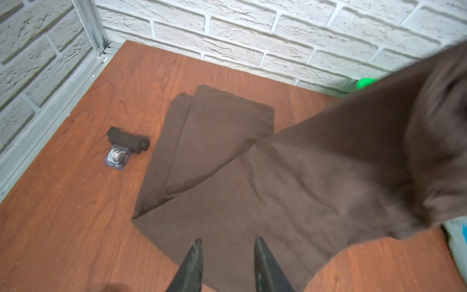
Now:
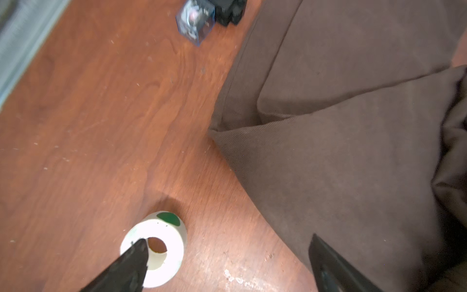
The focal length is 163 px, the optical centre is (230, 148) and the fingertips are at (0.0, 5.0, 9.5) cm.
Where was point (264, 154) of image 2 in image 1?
[167, 223]
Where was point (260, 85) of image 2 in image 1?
[165, 179]
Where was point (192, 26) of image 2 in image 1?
[115, 162]
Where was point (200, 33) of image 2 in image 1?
[122, 162]
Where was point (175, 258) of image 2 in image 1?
out of view
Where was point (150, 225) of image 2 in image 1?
out of view
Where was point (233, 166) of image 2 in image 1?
[149, 238]
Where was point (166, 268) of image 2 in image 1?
out of view
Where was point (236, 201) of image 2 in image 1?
[165, 264]
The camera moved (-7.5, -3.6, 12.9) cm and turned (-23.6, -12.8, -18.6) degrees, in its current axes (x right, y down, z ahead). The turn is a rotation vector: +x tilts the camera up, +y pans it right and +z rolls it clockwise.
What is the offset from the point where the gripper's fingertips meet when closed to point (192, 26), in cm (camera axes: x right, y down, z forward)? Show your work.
Same point in image 1: (115, 162)
Lens distortion: small, but non-square pixels can throw off triangulation
Estimated depth ≈ 16.9 cm
Right of the camera ≈ -3.9 cm
Down from the camera ≈ -11.8 cm
Offset = (right, down, depth) − fingertips = (-3.9, -11.8, 16.9) − (0.0, 5.0, 9.5) = (-3.9, -16.8, 7.4) cm
Between the fingers? no
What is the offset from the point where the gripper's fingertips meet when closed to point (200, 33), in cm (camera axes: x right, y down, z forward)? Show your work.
Same point in image 1: (122, 162)
Lens distortion: small, but non-square pixels can throw off triangulation
Estimated depth ≈ 17.7 cm
Right of the camera ≈ -3.3 cm
Down from the camera ≈ -11.7 cm
Offset = (right, down, depth) − fingertips = (-3.3, -11.7, 17.7) − (0.0, 5.0, 9.5) = (-3.3, -16.7, 8.2) cm
Between the fingers? no
